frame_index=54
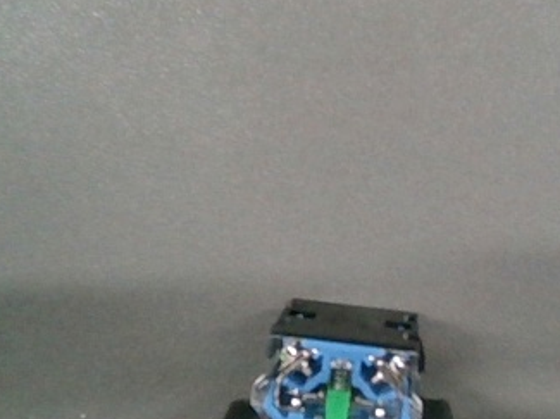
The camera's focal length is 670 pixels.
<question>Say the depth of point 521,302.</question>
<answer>about 16.0cm</answer>
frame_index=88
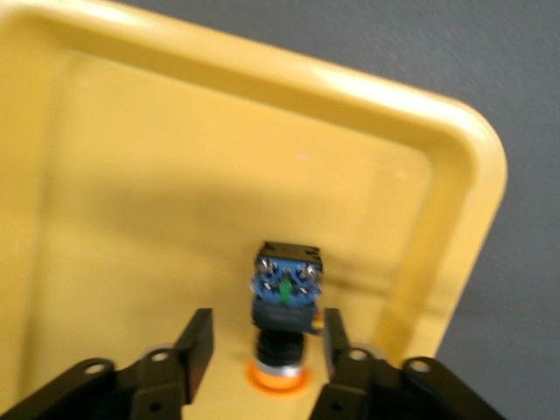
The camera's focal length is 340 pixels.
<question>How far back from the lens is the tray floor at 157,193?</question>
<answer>about 19.7cm</answer>
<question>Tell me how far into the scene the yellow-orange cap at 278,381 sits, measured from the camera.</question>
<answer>about 18.1cm</answer>
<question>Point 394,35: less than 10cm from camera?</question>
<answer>no</answer>
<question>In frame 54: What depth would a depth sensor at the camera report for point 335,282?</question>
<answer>about 16.7cm</answer>
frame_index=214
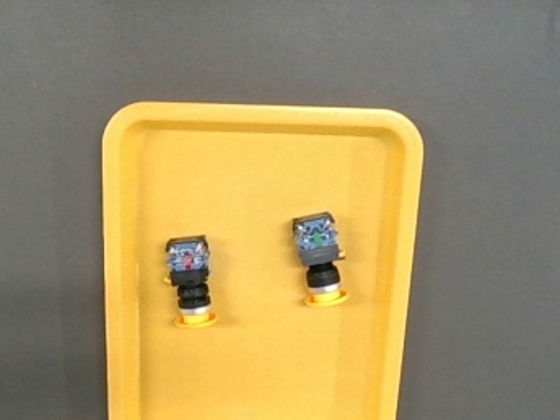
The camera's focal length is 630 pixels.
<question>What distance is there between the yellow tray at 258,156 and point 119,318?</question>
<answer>about 19.0cm</answer>
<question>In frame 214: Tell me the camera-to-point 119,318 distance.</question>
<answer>about 55.4cm</answer>
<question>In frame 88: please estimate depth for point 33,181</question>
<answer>about 19.7cm</answer>
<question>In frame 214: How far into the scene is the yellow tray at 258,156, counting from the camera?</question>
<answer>about 55.7cm</answer>
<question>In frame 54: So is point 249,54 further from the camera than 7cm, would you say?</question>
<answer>yes</answer>
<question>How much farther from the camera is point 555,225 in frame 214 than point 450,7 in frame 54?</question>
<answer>42.9cm</answer>
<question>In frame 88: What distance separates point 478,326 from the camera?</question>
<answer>about 20.1cm</answer>
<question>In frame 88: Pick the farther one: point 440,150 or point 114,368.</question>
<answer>point 440,150</answer>
